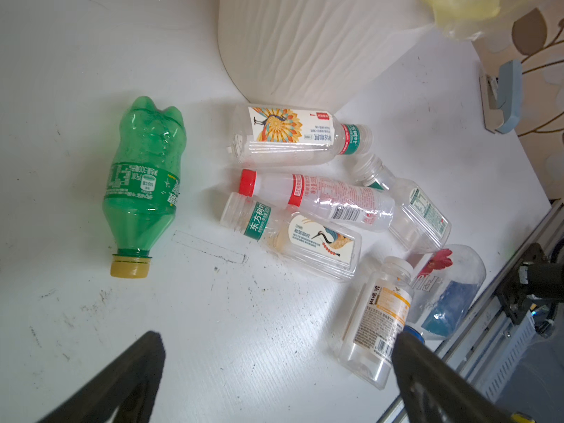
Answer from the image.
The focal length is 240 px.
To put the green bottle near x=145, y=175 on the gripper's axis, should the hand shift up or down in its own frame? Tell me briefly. Move the gripper up.
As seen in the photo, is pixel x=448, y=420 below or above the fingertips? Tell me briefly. In the photo, pixel x=448, y=420 is below the fingertips.
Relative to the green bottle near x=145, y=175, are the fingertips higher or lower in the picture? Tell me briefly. In the picture, the fingertips appear lower than the green bottle near x=145, y=175.
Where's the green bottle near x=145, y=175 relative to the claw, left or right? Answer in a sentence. For alignment with the green bottle near x=145, y=175, the direction of travel is left.
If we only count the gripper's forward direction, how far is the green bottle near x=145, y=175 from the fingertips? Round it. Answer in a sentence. The remaining forward travel before the fingers are even with the green bottle near x=145, y=175 is 14 cm.
